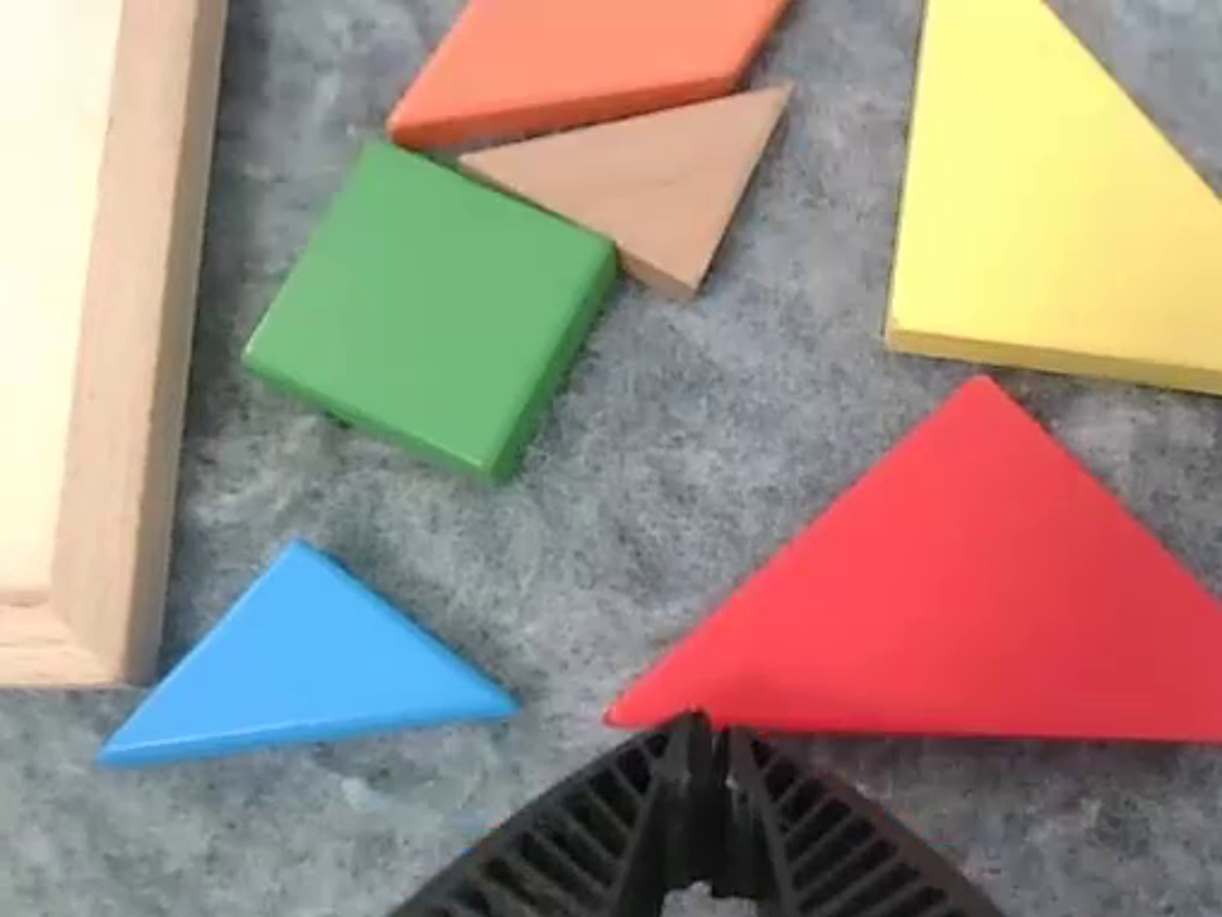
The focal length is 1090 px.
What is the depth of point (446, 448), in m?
0.135
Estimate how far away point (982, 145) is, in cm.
15.4
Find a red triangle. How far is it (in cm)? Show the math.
Pixel: (987, 590)
Edge pixels: (978, 737), (987, 378)
Apparent size = sqrt((987 - 978)^2 + (737 - 378)^2) = 359 px
True size: about 4.7 cm
Depth = focal length * true size / apparent size = 1090 * 4.7 / 359 = 14.3 cm
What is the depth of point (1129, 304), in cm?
14.9
